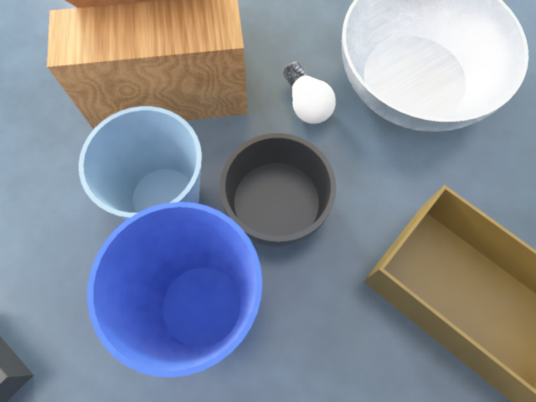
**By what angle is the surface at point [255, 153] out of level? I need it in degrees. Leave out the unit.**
84

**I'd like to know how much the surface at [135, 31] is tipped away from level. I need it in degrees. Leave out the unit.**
0

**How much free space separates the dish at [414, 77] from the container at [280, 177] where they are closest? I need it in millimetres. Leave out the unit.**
57

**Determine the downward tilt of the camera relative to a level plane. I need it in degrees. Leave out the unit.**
70

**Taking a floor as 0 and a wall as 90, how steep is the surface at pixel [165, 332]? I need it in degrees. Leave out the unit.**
82

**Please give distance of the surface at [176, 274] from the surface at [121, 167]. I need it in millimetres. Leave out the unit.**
90

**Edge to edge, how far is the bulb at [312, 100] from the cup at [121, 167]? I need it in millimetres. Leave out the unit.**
96

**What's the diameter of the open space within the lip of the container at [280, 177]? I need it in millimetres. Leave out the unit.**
77

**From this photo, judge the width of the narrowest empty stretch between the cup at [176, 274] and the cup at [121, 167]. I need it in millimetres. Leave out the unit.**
11

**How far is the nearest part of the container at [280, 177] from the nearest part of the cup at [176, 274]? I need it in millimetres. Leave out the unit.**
21

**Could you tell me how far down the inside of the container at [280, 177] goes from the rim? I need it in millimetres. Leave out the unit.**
36

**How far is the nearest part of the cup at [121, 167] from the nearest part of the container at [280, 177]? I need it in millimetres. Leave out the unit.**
14

